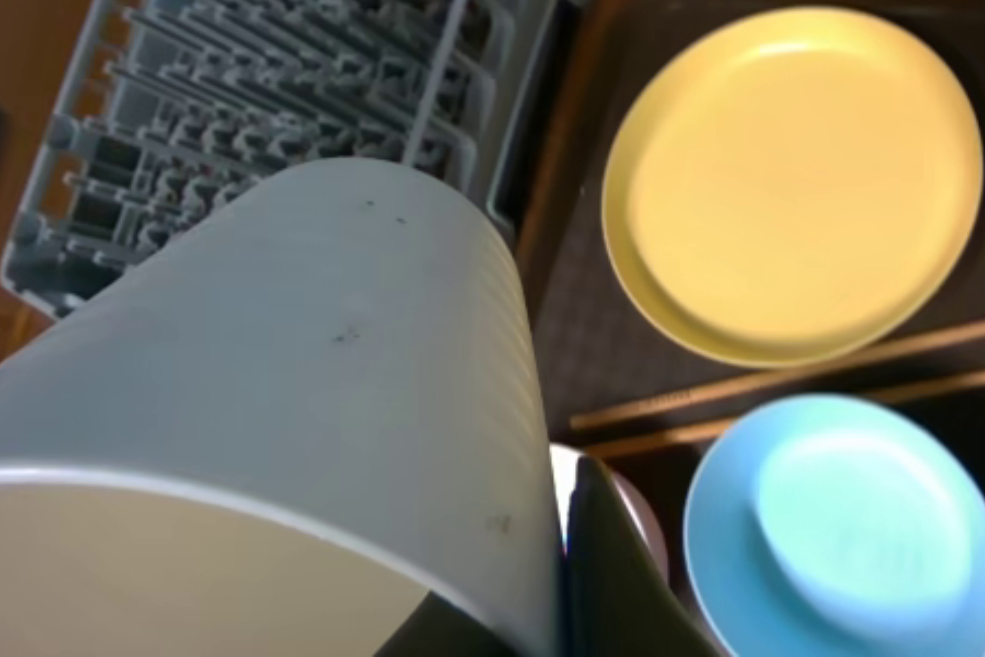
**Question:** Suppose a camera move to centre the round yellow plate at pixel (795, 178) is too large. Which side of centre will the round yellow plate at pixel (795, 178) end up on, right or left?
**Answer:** left

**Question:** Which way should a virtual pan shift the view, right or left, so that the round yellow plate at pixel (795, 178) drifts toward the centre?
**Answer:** right

